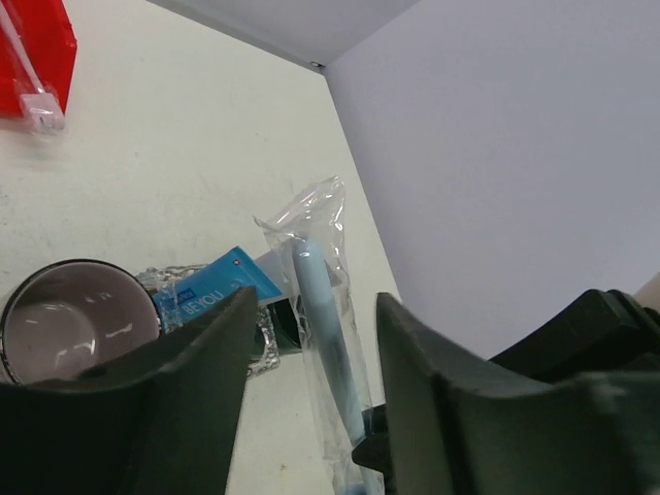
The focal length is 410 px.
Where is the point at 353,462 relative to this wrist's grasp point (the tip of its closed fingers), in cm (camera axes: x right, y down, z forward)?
(1.6, 7.5, 2.8)

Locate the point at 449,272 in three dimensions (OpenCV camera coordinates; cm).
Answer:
(23.5, 4.0, 78.5)

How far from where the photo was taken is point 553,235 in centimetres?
67.9

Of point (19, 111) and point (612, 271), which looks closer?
point (19, 111)

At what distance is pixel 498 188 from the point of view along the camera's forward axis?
718mm

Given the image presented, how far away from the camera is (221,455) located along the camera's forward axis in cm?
10.3

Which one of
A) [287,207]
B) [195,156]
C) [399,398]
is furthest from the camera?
[287,207]

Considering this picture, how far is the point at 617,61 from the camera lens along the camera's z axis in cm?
60.6

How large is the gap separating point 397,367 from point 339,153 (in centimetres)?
73.1

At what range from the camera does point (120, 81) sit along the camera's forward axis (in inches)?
17.29

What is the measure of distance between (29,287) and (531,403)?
0.272 m

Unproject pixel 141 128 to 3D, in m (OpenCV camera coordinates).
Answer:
(-0.205, -0.136, 0.444)

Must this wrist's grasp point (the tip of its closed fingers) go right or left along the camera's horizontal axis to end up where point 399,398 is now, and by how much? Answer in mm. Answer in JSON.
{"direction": "right", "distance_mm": 21}

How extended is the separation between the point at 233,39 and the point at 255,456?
0.589 metres

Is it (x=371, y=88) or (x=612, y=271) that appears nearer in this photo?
(x=612, y=271)

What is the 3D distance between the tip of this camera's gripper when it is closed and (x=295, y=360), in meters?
0.396

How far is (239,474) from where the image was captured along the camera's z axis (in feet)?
1.344

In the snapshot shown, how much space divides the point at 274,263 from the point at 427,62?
63.6 cm

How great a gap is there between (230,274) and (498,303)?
1.998 ft

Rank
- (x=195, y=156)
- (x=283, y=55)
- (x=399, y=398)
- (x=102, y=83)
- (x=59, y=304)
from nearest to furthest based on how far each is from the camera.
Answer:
(x=399, y=398) → (x=59, y=304) → (x=102, y=83) → (x=195, y=156) → (x=283, y=55)

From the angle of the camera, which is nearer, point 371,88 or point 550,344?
point 550,344

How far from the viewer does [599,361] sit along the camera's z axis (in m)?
0.158

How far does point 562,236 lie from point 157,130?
63.3cm

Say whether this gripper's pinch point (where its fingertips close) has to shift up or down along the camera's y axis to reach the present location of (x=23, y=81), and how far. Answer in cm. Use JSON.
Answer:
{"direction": "up", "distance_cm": 14.9}

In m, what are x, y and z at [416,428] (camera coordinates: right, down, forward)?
(0.016, 0.033, 0.074)

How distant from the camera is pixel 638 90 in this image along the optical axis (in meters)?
0.595

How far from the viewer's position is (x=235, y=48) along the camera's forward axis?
626 mm
